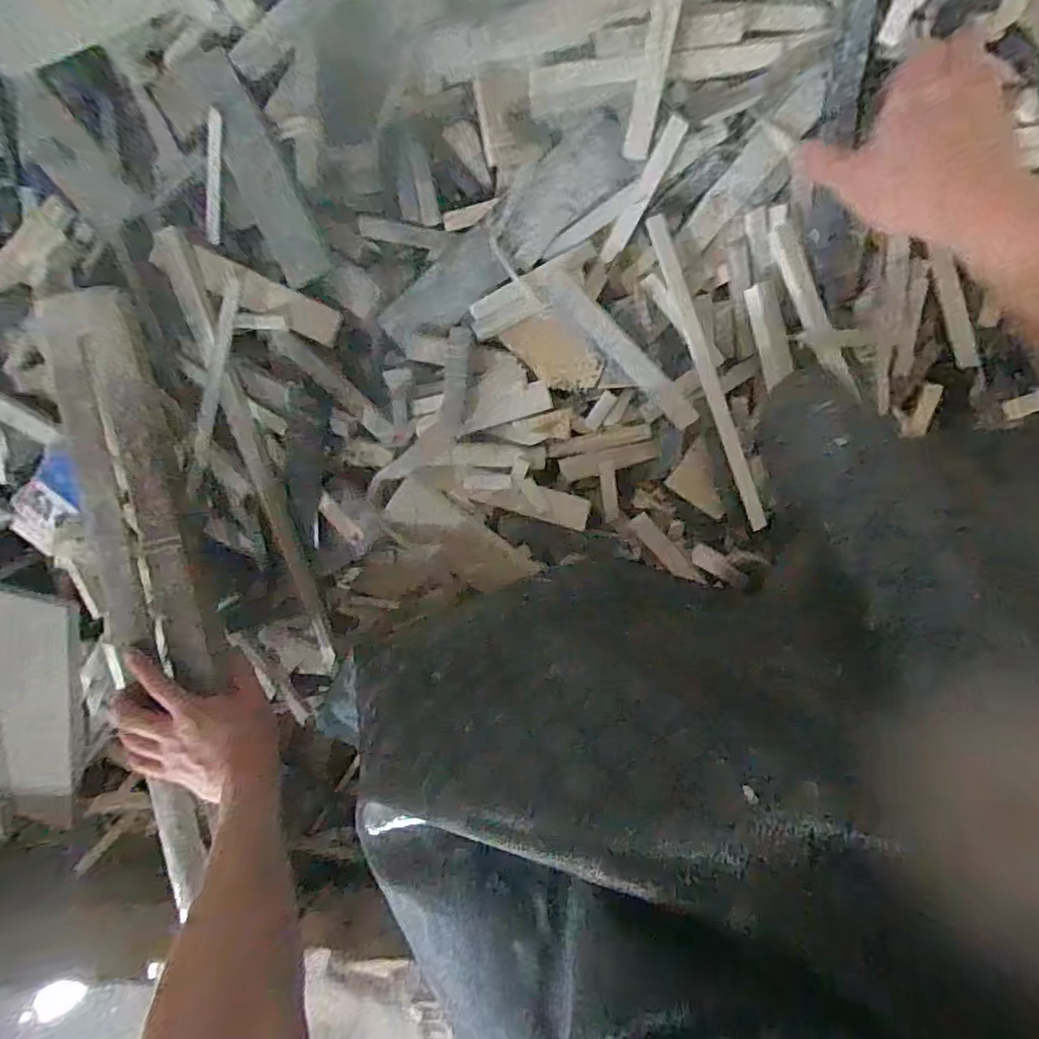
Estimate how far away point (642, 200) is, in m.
0.456
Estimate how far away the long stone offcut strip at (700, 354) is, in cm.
49.5
